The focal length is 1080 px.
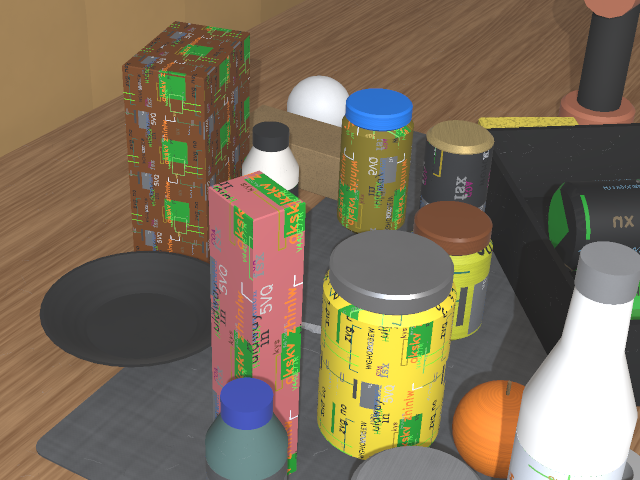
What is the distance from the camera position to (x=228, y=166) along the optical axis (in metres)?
0.907

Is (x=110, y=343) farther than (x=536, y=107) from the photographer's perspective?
No

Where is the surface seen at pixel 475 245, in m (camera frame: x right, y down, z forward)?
(0.114, 0.004, 0.788)

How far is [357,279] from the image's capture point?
0.659m

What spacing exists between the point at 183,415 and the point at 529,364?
26.3 centimetres

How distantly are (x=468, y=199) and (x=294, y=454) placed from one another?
0.260 metres

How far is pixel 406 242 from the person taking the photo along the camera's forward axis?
697 mm

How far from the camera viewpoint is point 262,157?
875 mm

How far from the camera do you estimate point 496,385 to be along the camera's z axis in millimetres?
702

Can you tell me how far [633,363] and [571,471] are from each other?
220 millimetres

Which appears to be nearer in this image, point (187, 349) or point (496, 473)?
point (496, 473)

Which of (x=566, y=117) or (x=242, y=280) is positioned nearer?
(x=242, y=280)

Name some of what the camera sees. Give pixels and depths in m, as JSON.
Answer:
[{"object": "plate", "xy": [131, 309], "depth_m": 0.848}, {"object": "ball", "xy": [319, 100], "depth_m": 1.071}]

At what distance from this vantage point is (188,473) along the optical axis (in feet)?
2.314

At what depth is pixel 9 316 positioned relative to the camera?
0.844 metres

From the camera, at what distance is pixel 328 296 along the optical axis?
0.676 meters

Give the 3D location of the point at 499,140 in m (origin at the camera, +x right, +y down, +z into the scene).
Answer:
(0.164, -0.091, 0.985)

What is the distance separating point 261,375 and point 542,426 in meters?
0.175
